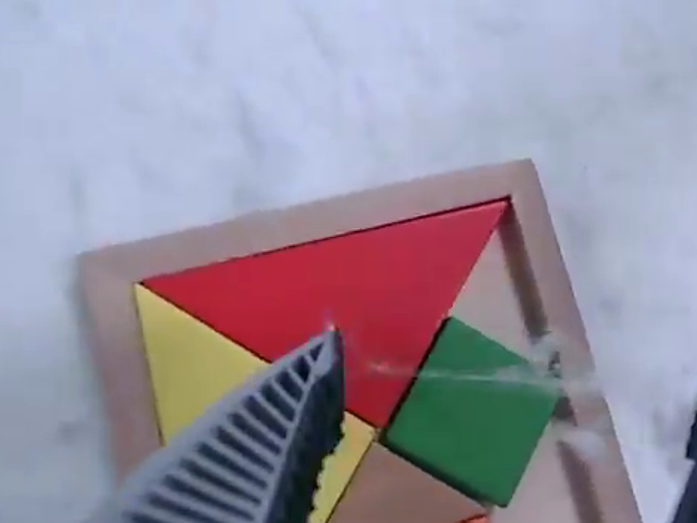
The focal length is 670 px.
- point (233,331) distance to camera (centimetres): 16
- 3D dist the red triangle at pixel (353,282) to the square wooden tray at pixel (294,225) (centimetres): 2
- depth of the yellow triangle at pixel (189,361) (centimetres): 16
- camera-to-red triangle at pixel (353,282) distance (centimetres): 16
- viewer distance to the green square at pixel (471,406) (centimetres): 16
